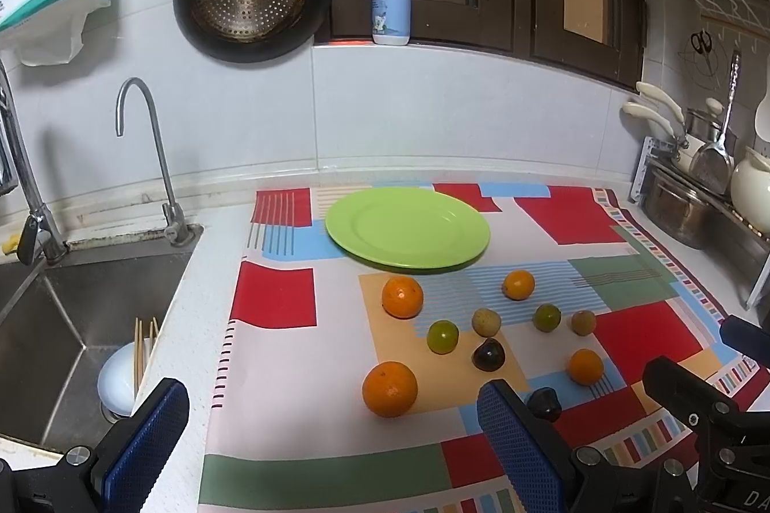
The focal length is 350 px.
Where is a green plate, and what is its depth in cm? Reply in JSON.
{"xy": [399, 227], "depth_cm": 47.0}
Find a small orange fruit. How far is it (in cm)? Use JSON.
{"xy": [389, 388], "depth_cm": 23.8}
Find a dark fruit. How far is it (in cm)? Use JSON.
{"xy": [488, 357], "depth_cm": 26.8}
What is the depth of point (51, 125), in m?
0.437
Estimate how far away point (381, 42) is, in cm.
44.9
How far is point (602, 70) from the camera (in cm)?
48.6
